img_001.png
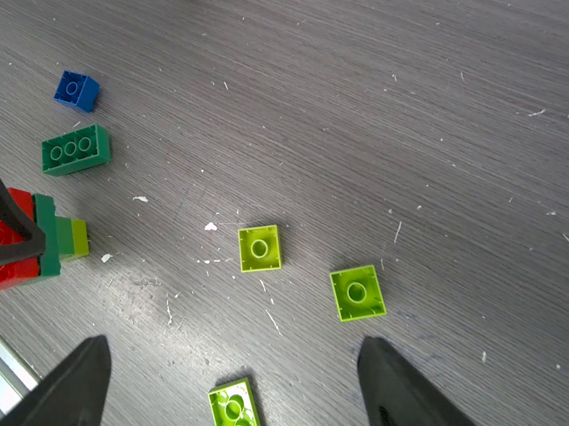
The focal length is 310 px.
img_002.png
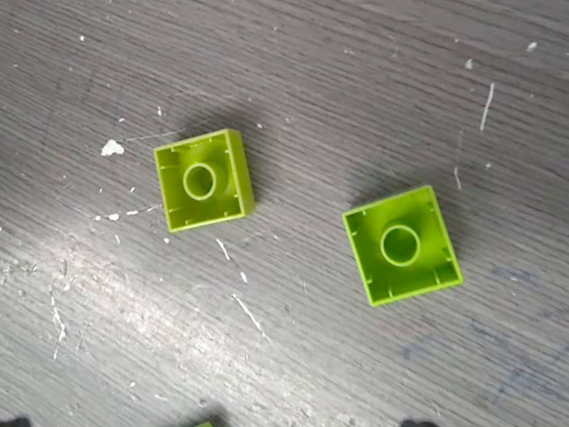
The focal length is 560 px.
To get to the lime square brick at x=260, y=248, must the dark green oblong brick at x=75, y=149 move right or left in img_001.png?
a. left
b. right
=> b
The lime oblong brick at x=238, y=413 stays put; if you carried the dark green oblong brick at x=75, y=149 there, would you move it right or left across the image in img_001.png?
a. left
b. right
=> b
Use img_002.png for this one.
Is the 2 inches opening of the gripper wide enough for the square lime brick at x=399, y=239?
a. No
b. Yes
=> b
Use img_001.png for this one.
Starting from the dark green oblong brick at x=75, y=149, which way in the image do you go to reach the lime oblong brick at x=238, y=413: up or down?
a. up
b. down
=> b
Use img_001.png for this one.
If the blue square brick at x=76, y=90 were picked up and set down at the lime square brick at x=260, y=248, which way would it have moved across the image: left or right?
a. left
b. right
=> b
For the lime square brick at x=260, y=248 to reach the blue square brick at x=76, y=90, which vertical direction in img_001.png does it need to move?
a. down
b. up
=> b
